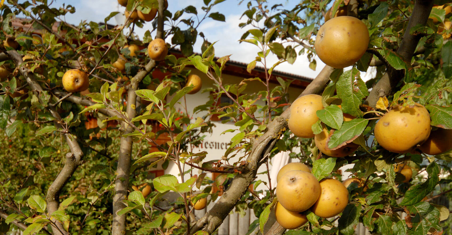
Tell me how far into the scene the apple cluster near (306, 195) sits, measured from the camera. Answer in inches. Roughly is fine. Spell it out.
Twenty-four inches
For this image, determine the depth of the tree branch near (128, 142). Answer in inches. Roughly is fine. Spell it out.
Forty-three inches
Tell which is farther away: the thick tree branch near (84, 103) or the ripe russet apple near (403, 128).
The thick tree branch
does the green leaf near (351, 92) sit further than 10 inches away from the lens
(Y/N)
Y
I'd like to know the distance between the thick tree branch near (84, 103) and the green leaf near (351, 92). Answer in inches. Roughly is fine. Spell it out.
Twenty-nine inches
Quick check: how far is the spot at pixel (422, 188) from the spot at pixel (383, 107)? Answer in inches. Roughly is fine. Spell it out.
Six inches
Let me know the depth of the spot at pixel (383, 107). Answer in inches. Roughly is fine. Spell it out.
Twenty-two inches
